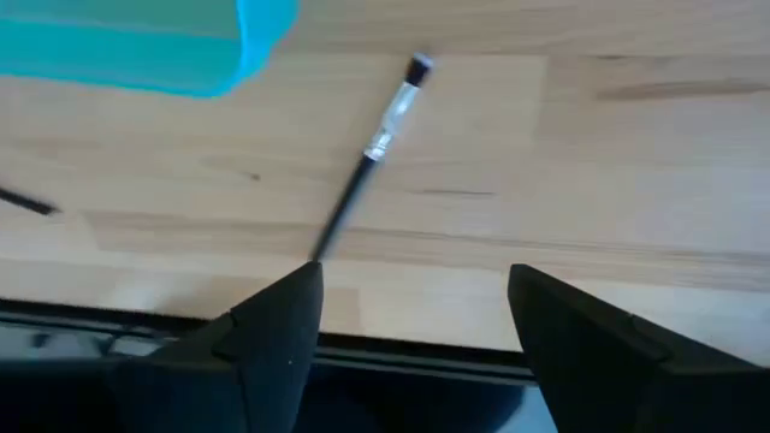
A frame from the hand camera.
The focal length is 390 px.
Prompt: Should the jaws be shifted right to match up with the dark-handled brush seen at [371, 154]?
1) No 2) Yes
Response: 1) No

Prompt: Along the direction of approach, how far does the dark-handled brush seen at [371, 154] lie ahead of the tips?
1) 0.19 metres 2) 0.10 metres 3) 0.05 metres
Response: 2) 0.10 metres

